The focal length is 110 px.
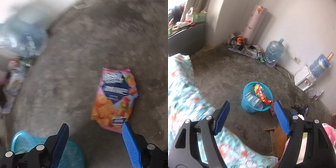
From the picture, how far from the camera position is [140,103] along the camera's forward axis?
1.023ft

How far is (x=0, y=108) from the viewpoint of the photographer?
772mm

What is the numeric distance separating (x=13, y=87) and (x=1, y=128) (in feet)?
1.749

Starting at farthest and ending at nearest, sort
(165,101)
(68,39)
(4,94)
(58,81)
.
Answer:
1. (4,94)
2. (68,39)
3. (58,81)
4. (165,101)

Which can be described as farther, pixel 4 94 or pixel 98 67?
pixel 4 94

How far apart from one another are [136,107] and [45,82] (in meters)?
0.516

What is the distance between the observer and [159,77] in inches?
11.59

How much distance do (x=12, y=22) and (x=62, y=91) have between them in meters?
0.640

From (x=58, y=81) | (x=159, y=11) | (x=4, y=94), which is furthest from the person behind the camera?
(x=4, y=94)

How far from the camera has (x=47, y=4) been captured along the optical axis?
74.1 centimetres

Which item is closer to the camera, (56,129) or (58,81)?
(56,129)

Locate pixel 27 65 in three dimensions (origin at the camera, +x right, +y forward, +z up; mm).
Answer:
(-452, 829, 157)

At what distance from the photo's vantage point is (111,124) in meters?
0.333

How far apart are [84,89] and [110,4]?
508 mm

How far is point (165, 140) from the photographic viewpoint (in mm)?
233

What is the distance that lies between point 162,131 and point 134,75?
7.84 inches

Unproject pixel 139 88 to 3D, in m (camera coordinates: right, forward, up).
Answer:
(0.173, 0.325, -0.012)

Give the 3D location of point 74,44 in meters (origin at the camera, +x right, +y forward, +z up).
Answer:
(-0.055, 0.585, 0.214)

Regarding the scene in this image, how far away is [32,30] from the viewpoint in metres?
0.730

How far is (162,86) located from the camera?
0.284 metres

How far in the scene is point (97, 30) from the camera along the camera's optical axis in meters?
0.515

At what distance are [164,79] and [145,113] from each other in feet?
0.393

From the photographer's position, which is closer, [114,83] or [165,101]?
[165,101]
